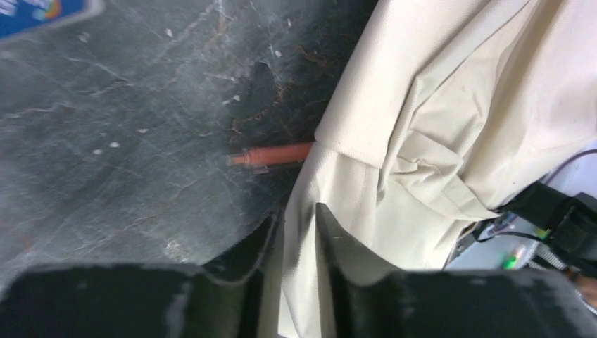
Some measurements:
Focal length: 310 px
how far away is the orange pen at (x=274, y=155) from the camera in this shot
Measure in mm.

189 mm

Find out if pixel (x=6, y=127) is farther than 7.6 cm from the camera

yes

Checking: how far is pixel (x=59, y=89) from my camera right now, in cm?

11.6 cm

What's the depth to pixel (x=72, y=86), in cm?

11.7 cm

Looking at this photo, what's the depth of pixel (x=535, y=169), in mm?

301 mm

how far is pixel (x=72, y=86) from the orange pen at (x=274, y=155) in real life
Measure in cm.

10.5 cm

